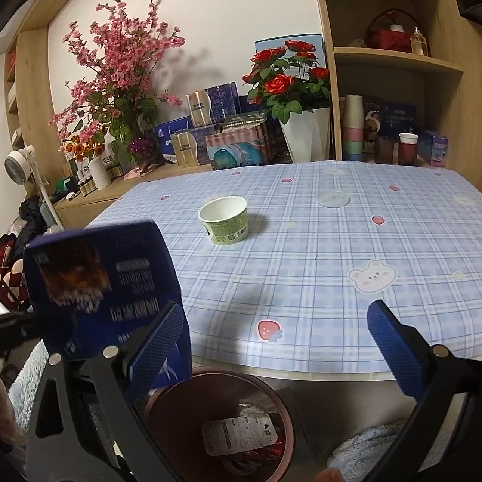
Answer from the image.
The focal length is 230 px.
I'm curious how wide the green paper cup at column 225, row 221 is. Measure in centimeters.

7.4 centimeters

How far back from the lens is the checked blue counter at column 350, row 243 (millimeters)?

345 millimeters

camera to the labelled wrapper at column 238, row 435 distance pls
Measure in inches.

14.7 inches

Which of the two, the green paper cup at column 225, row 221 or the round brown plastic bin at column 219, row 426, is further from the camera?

the round brown plastic bin

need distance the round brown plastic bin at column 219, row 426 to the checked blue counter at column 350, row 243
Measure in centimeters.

50.6 centimeters

